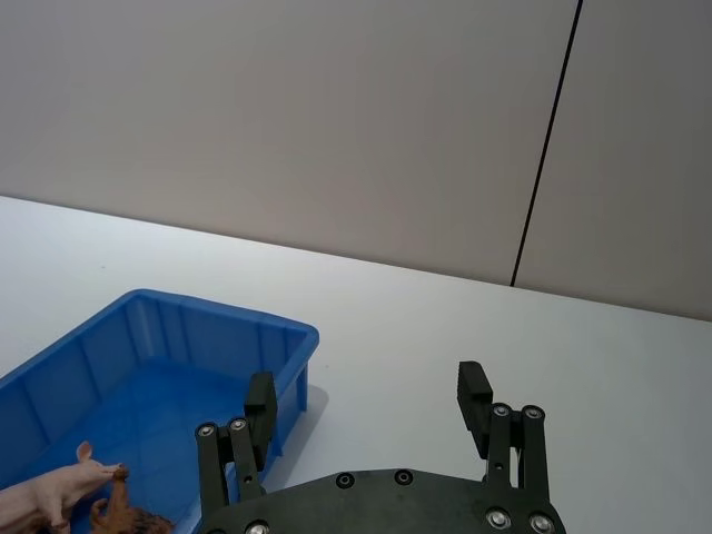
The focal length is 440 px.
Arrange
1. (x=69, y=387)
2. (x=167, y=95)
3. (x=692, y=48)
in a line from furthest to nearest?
(x=167, y=95)
(x=692, y=48)
(x=69, y=387)

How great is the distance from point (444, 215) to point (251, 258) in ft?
0.822

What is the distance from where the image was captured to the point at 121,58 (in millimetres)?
543

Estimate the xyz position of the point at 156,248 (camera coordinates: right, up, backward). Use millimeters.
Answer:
(-264, 25, -581)

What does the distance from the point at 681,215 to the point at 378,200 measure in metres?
0.326

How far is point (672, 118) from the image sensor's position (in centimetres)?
41.6

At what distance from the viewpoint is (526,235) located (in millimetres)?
515

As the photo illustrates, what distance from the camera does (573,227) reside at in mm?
494

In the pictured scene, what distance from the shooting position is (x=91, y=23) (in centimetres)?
53.2

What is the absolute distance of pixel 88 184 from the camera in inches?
25.73

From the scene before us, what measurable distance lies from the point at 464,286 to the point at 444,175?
0.135m

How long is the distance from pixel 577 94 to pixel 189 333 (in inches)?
17.10

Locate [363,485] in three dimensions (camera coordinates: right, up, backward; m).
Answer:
(0.002, -0.054, -0.108)

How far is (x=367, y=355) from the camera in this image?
423mm

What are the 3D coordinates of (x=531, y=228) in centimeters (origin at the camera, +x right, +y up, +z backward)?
(20.6, 4.5, -50.9)

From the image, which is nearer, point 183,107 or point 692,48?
point 692,48

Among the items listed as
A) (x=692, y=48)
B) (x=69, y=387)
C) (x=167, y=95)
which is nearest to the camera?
(x=69, y=387)

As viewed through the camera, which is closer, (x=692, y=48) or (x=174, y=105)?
(x=692, y=48)

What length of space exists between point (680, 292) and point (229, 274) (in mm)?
523

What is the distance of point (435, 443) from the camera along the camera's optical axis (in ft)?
1.118

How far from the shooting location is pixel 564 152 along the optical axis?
1.513ft

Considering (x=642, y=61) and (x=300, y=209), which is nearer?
(x=642, y=61)

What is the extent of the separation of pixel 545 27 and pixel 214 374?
44.8 centimetres
